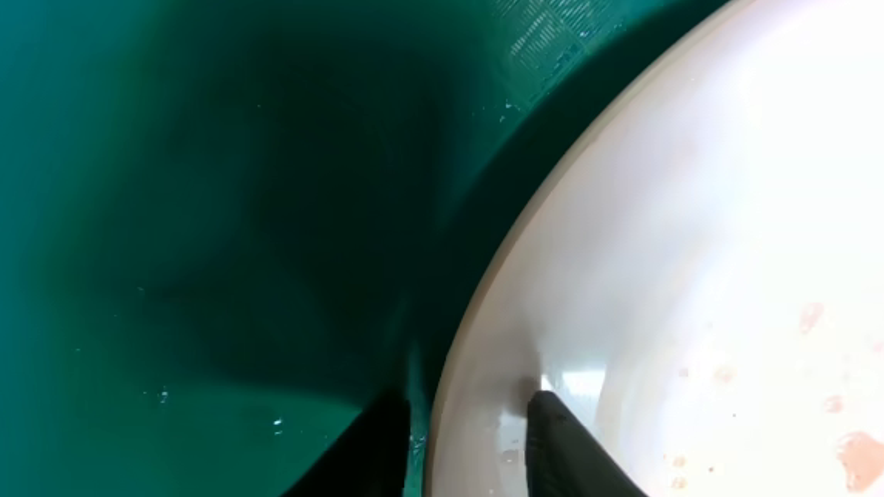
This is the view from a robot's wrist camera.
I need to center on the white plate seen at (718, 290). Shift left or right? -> right
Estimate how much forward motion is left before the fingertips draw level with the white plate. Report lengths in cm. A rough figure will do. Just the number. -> 1
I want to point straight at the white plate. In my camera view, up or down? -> up
